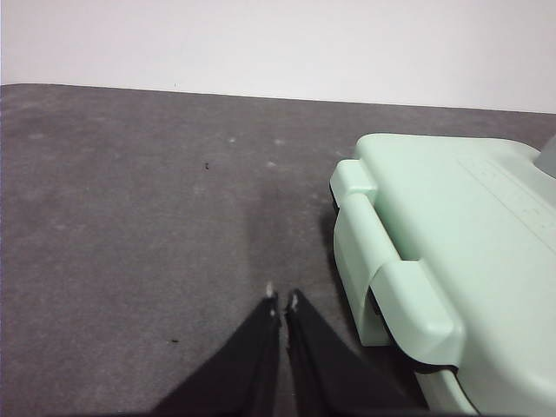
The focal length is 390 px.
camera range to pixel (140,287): 0.284 metres.
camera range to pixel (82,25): 0.604 metres.
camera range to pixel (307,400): 0.090 metres.
